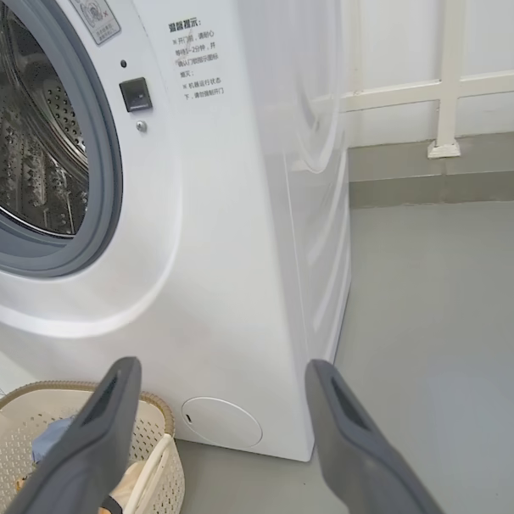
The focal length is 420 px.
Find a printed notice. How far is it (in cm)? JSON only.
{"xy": [193, 36], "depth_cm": 25.9}
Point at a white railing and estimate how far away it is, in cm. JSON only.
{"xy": [465, 85], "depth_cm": 90.3}
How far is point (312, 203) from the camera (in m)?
0.442
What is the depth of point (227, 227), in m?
0.336
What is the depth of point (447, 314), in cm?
68.7
